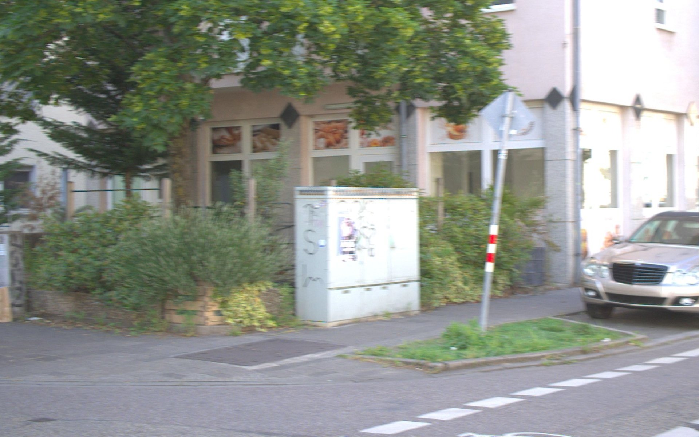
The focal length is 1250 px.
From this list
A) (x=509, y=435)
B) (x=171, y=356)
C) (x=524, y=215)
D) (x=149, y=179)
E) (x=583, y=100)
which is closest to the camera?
(x=509, y=435)

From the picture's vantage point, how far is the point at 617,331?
14535 millimetres

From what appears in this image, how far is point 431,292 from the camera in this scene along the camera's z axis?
54.3 feet

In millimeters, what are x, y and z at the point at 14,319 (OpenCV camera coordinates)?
(-4196, 1318, 15710)

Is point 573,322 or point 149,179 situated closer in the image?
point 573,322

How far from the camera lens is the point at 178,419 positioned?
8998mm

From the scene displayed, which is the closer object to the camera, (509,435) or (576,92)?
(509,435)

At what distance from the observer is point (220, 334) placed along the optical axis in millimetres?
14070

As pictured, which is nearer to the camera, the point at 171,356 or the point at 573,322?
the point at 171,356

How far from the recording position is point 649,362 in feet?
40.8

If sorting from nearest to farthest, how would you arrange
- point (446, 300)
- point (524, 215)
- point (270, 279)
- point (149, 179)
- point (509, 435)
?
point (509, 435), point (270, 279), point (446, 300), point (524, 215), point (149, 179)

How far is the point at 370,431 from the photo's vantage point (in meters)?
8.35

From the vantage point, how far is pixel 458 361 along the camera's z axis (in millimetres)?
12060

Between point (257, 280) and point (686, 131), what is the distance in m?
13.9

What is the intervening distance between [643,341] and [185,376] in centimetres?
529

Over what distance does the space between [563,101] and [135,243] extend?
9.37 meters

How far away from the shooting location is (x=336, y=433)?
328 inches

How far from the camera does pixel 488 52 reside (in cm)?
1623

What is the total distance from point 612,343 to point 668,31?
11.9 metres

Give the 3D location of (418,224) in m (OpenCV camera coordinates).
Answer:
(0.92, 0.14, 16.09)

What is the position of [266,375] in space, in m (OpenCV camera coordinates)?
(-0.74, 1.47, 11.45)

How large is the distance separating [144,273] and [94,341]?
0.97 meters

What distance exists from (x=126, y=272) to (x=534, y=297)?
22.9ft
